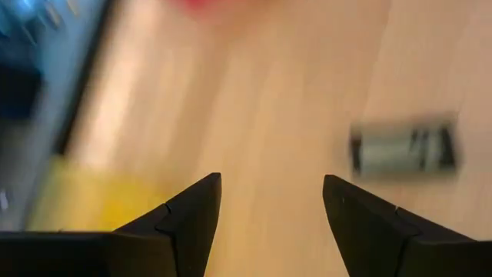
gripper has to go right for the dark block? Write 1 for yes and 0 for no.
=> 1
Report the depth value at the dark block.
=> 17.0 cm
